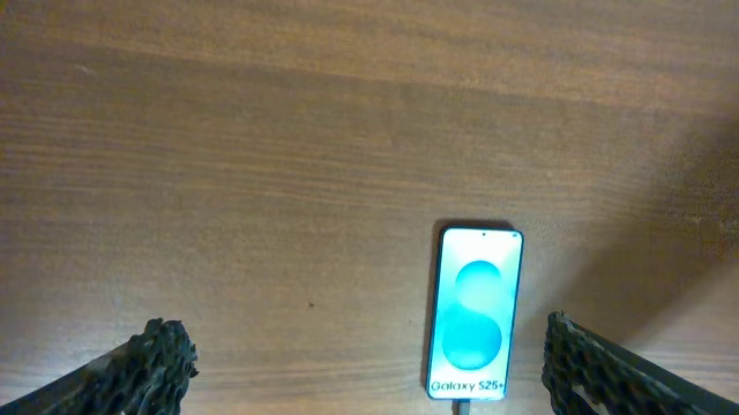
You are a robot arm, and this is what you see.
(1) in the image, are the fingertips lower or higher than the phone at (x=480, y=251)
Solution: lower
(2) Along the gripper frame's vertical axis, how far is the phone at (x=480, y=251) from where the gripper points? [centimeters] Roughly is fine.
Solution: down 10 cm
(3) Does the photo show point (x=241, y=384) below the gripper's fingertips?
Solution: yes
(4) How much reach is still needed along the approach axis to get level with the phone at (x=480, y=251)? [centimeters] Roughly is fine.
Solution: 20 cm
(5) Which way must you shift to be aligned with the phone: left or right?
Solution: right
